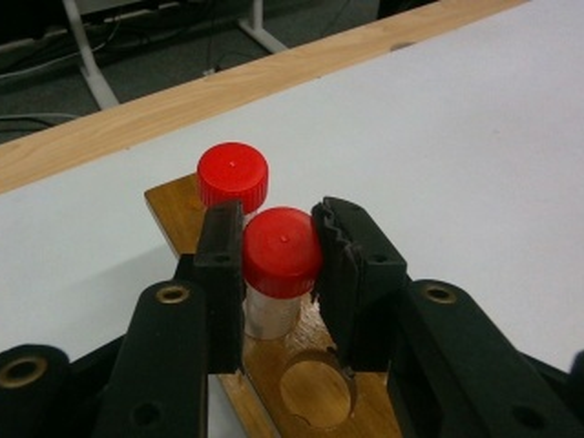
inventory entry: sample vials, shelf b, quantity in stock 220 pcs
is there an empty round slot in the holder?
yes, there's an empty round slot near the front of the holder.
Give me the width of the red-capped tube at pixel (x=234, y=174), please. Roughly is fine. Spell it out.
Seventeen millimetres.
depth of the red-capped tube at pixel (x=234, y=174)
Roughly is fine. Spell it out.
One hundred millimetres.
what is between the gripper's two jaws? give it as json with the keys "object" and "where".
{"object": "tube with a red cap", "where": "between the gripper's two jaws"}
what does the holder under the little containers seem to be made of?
it looks like it's made of wood.
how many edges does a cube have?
a cube has 12 edges.
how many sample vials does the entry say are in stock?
the entry says 220 pcs are in stock.
